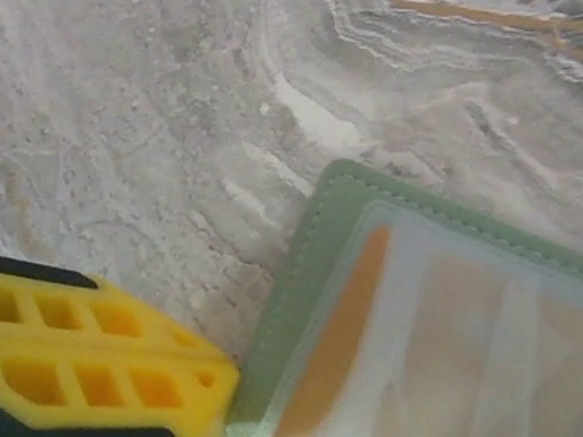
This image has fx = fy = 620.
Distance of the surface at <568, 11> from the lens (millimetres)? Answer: 122 mm
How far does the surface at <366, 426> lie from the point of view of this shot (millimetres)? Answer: 126 mm
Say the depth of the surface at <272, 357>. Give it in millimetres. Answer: 136 mm
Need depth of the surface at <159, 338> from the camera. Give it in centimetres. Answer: 12.5 cm
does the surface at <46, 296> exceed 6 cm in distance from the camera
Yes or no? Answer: yes
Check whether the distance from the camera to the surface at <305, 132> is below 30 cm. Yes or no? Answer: yes
